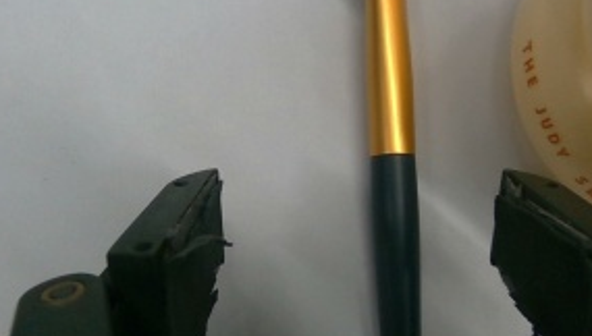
Give the depth of the brush at (395, 214) relative to the camera. Round it. Say it as you would aloud.
twelve centimetres
Depth to point (539, 71), please. Round it. Say it as you would aloud.
eleven centimetres
Depth estimate for point (246, 318), please. Round it. Say it as you would aloud.
thirteen centimetres
Can you measure point (426, 131) to the brush at (395, 214)? Round it. Say it as you would aloud.
three centimetres
Estimate depth: point (28, 133). Round it. Say it as you would aloud.
thirteen centimetres
Looking at this photo, what's the depth of point (472, 169)? Round it. Say it as you would aloud.
thirteen centimetres
